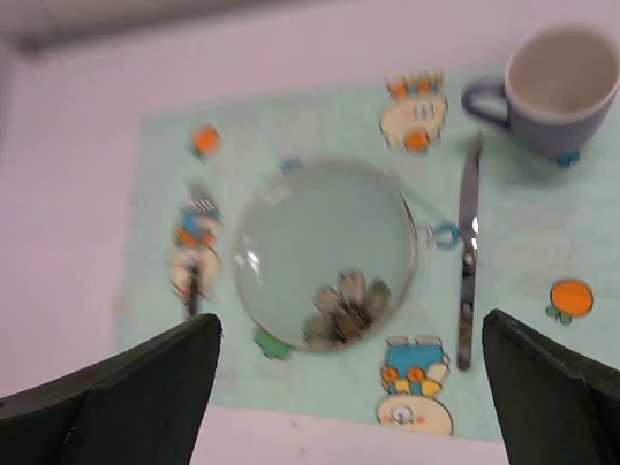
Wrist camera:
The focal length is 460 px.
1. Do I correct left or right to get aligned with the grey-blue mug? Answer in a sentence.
To reach the grey-blue mug, the hand has to go right.
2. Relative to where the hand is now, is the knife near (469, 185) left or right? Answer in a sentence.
The side of the gripper that the knife near (469, 185) is on is the right.
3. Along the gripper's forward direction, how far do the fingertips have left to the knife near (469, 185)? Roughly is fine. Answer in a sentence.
Moving straight along its axis, the tool tip reaches the level of the knife near (469, 185) after 26 centimeters.
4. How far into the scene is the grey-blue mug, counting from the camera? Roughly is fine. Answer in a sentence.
The distance between the lens and the grey-blue mug is 37 centimeters.
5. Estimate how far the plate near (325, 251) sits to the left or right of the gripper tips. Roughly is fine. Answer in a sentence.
Compared with the fingertips, the plate sits off to the side by 3 centimeters left.
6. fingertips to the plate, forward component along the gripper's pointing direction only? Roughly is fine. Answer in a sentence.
Looking down the gripper's axis, the fingertips are behind the plate by 23 centimeters.
